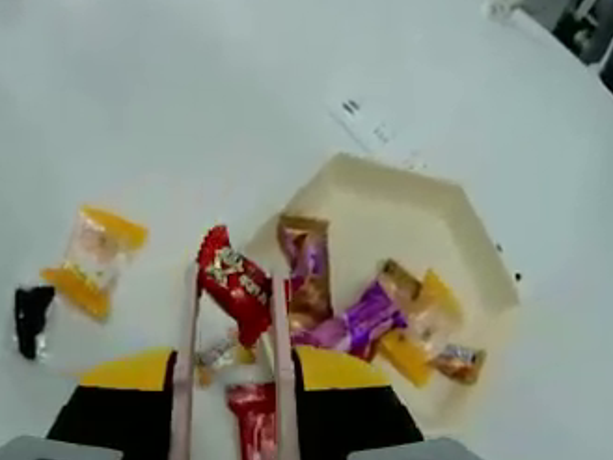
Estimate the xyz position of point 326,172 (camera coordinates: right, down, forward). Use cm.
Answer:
(1.6, -4.3, 29.7)

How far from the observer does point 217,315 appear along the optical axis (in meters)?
0.256

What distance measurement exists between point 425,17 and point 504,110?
190mm

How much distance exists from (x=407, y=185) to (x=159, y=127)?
21.4cm

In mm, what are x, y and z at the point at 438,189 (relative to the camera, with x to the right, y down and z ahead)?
(111, -31, 315)

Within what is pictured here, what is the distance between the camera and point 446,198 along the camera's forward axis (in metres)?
0.318

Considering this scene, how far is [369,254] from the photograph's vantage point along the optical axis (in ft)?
0.980

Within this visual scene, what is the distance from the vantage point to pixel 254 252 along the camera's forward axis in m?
0.265

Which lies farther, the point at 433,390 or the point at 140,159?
the point at 140,159

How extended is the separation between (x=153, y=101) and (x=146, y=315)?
0.196 m

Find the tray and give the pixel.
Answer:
(379, 194)

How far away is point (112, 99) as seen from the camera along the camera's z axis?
314mm

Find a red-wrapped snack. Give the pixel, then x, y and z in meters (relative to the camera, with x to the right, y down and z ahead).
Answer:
(233, 284), at (-0.026, 0.020, 0.142)

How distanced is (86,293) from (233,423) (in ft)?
0.412

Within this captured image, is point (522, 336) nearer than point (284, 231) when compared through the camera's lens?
No

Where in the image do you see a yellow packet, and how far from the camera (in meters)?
(90,256), 0.231 meters

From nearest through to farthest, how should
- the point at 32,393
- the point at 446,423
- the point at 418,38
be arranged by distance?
the point at 32,393 < the point at 446,423 < the point at 418,38

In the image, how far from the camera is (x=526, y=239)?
35.2cm

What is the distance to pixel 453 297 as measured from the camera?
0.923 ft

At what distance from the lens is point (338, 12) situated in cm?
45.8
